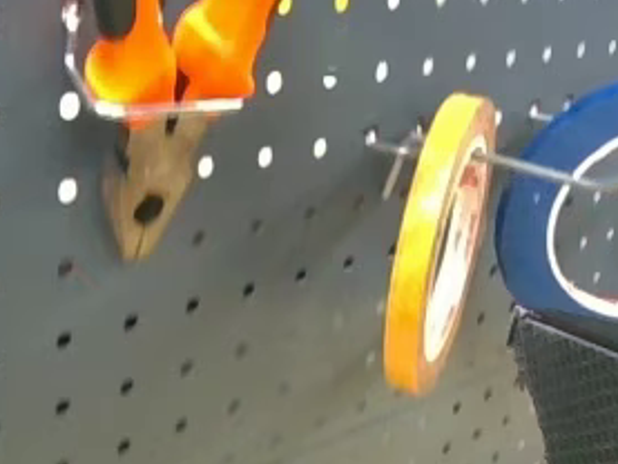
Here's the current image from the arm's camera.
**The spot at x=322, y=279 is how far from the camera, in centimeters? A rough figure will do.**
33

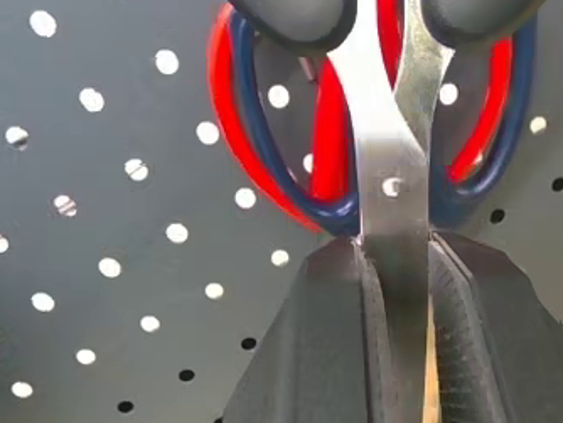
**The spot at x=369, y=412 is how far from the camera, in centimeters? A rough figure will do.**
6

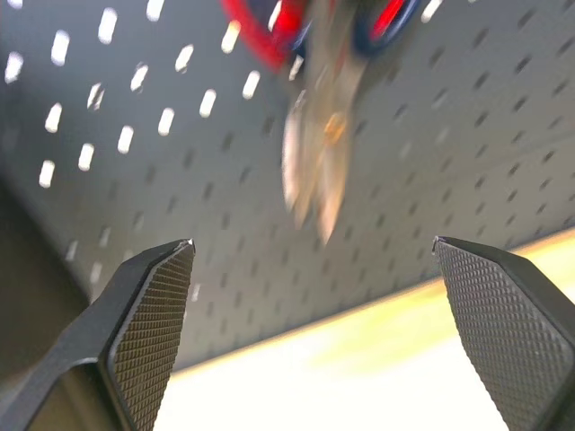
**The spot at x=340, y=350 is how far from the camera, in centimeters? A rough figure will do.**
28

